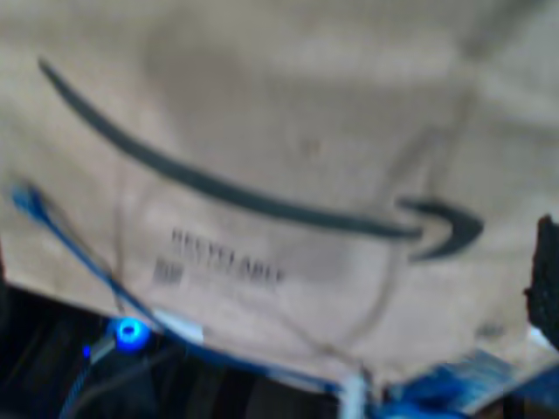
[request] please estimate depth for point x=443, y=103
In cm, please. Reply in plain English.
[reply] Its depth is about 28.5cm.
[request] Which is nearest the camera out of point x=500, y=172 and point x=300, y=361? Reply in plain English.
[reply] Point x=500, y=172 is in front.
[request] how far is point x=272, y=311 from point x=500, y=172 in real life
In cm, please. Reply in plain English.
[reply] It comes to 25.0cm.
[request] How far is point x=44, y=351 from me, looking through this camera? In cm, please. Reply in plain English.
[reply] 175.8cm or so.
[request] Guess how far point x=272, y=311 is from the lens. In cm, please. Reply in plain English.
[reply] Roughly 48.8cm from the viewpoint.
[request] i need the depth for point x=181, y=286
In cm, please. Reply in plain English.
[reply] Close to 49.9cm.
